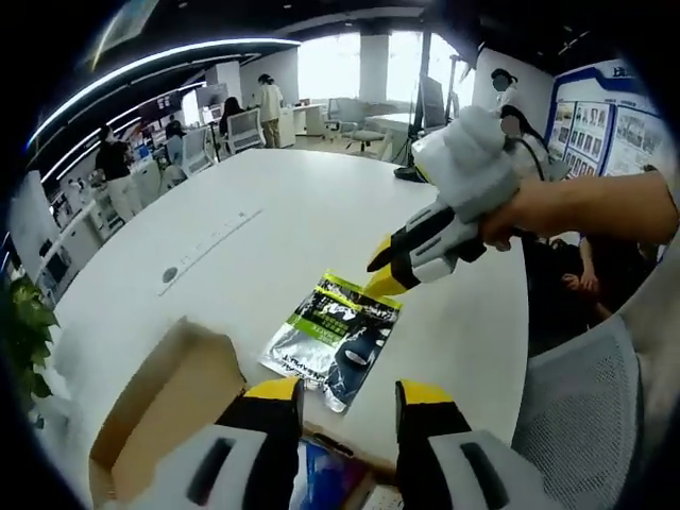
Q1. What's the 3D distance the spot at (274, 340) to the spot at (419, 294)?
[1] 11.3 cm [2] 3.5 cm [3] 6.2 cm [4] 20.4 cm
A1. [4]

Q2. What distance separates the spot at (505, 189) from the camera?
[1] 12.7 cm [2] 8.5 cm
A2. [1]

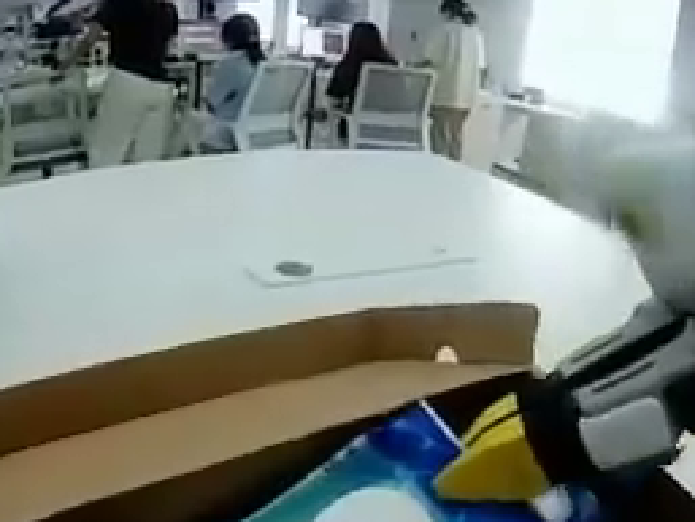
Q3. What's the 3D distance the spot at (623, 36) to the spot at (690, 285)?
[1] 1070.8 cm [2] 2230.8 cm [3] 514.0 cm [4] 246.7 cm
A3. [3]

Q4. What distance separates the spot at (60, 160) from the camera?
[1] 256.8 cm [2] 124.1 cm
A4. [1]

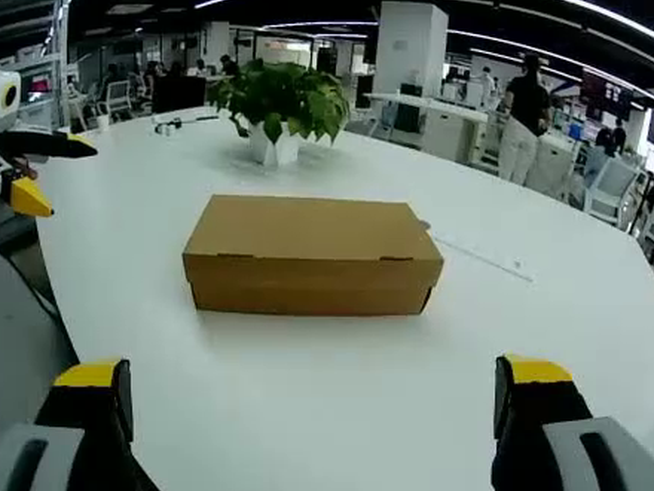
Q5. What's the 3D distance the spot at (280, 148) to the spot at (382, 439)?
[1] 20.4 cm [2] 38.8 cm [3] 74.1 cm
A5. [3]

Q6. What distance separates the spot at (531, 142) from the camera?
[1] 216.5 cm [2] 322.4 cm
A6. [1]

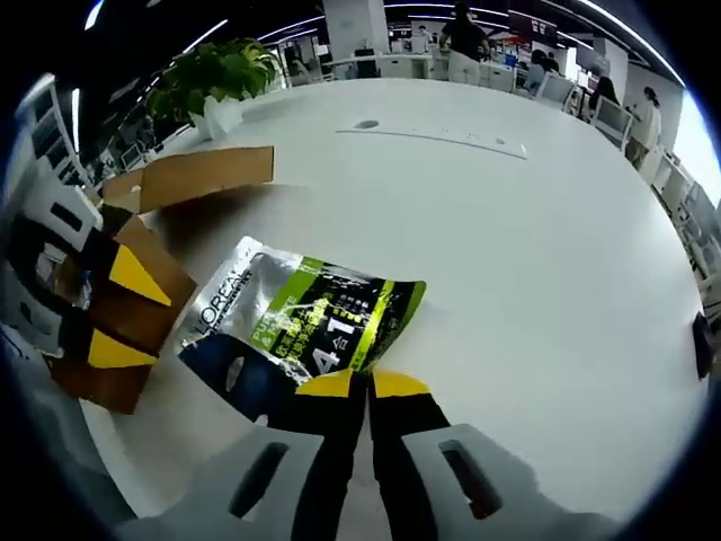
Q7. What's the 3D distance the spot at (380, 130) to the spot at (199, 158)?
[1] 26.8 cm [2] 13.7 cm
A7. [1]

Q8. What distance separates the spot at (259, 265) from the camera?
[1] 17.8 cm [2] 34.7 cm
A8. [1]

